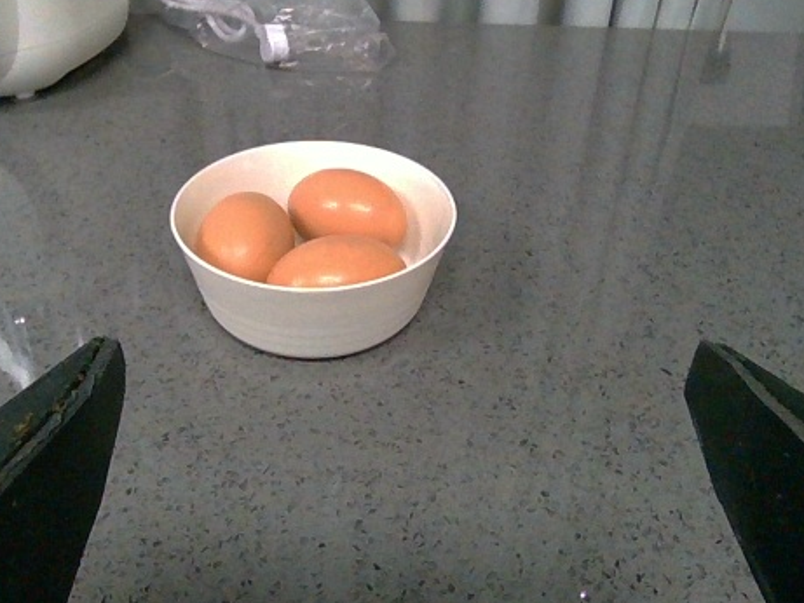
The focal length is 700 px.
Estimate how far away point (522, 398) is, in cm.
26.2
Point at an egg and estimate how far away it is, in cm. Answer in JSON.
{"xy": [339, 201], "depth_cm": 31.1}
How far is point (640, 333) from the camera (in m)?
0.294
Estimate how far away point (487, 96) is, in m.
0.530
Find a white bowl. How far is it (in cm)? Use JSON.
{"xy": [314, 323], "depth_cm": 25.6}
